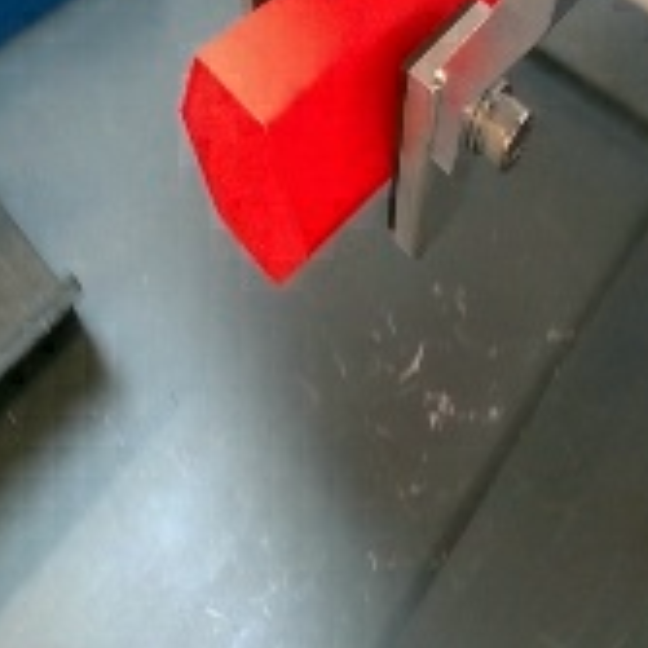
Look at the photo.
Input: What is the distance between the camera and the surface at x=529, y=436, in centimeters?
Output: 18.8
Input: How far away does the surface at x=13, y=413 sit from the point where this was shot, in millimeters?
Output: 209
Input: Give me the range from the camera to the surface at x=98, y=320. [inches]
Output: 8.8
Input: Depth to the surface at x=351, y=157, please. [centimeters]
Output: 12.2
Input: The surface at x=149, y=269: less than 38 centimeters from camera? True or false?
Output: True
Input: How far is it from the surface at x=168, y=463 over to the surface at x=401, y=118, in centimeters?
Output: 12.0
